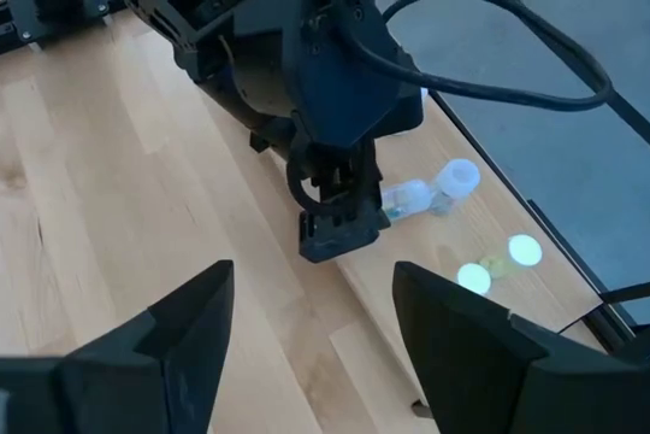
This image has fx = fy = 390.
Would the white cap @ (459, 179) go between two walls 74 mm apart? (yes/no)

yes

Range to the bottle @ (405, 197)? Roughly is fine.

380 mm

